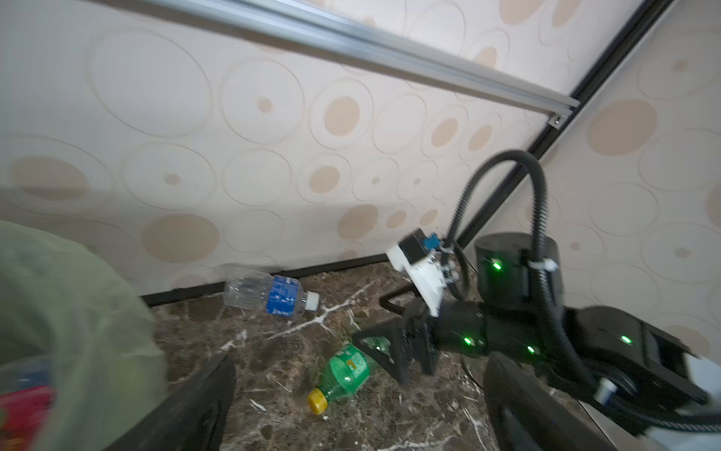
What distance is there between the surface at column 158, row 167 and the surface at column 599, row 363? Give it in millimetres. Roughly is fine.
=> They're about 505 millimetres apart.
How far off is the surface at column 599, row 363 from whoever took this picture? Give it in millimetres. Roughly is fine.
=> Approximately 211 millimetres.
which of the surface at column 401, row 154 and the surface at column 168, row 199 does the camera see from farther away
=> Looks like the surface at column 401, row 154.
